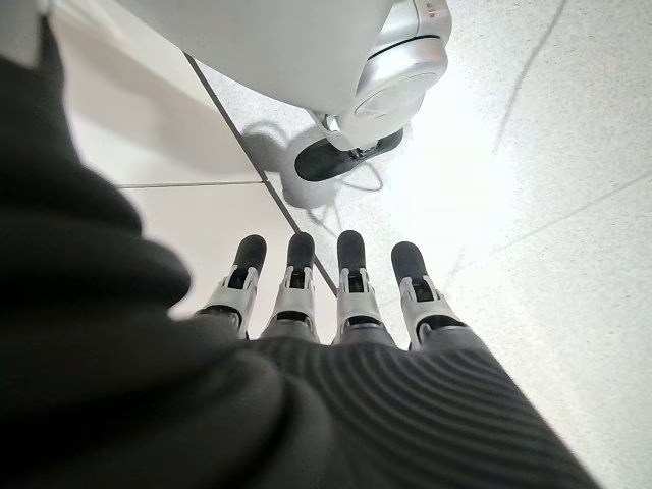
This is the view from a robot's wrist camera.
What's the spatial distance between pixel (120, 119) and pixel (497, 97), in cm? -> 49.6 centimetres.
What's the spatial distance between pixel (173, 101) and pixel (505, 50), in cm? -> 46.7 centimetres.
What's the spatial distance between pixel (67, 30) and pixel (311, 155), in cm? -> 31.9 centimetres.
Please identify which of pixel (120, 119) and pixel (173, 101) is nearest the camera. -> Pixel (120, 119).
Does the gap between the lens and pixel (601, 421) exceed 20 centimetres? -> Yes.
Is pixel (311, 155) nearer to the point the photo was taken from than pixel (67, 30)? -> No.
